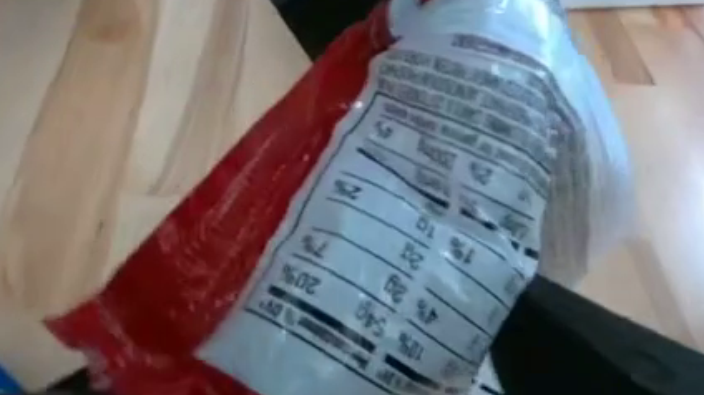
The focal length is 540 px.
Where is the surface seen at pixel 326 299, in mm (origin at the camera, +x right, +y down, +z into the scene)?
(-3, 13, 67)

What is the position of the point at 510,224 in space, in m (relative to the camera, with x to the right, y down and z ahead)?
(0.022, 0.004, 0.075)

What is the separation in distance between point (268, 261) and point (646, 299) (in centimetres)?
18.9

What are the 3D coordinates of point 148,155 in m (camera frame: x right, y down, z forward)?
(-0.084, -0.017, 0.220)

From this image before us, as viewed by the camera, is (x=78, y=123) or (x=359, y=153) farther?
(x=78, y=123)

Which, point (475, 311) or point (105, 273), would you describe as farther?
point (105, 273)

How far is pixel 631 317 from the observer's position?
0.669 feet

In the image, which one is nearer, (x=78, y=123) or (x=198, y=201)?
(x=198, y=201)

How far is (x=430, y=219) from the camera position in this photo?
0.235ft

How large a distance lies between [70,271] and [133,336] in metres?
0.137

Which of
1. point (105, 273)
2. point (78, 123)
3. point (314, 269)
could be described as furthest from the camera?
point (78, 123)

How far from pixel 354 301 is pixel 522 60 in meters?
0.041

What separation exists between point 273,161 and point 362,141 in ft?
0.042

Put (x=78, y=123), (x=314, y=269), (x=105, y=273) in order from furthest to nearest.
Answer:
(x=78, y=123)
(x=105, y=273)
(x=314, y=269)

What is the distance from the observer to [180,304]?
70 millimetres

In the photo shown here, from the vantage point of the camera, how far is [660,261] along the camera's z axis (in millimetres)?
221

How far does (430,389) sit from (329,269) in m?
0.021

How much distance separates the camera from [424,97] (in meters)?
0.074

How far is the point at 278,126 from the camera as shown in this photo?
0.078m

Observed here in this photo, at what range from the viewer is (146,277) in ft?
0.241

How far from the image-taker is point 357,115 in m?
0.075

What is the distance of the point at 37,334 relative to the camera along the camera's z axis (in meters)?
0.171

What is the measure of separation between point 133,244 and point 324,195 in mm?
146
